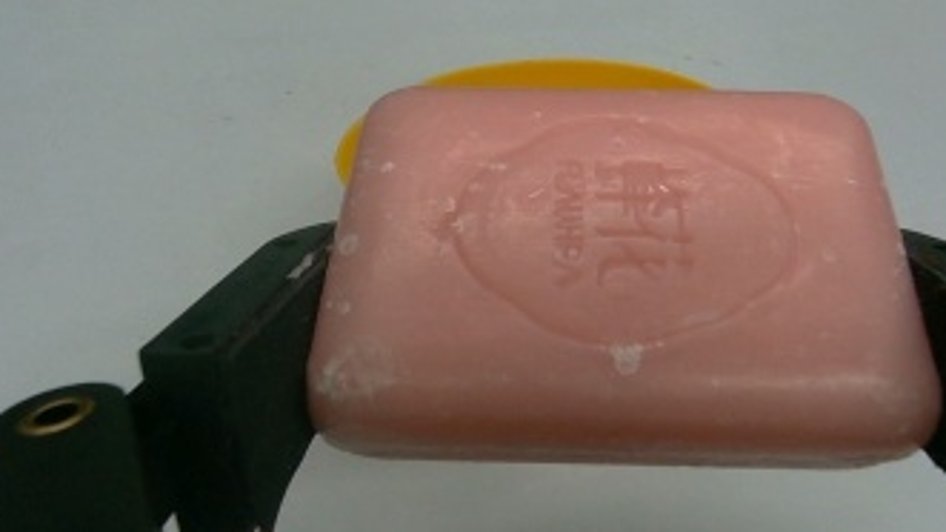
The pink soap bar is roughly 2 inches across.
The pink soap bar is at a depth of 3 inches.
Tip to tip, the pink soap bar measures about 3 inches.
